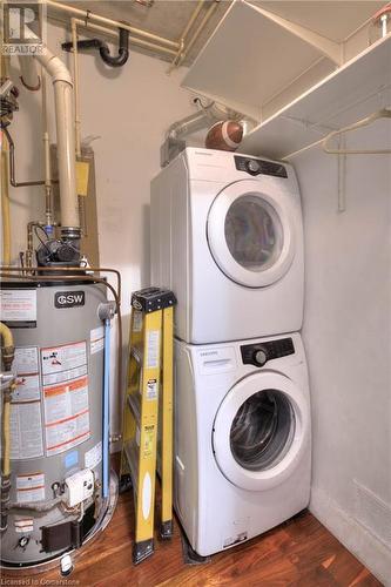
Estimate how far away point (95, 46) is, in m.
1.60
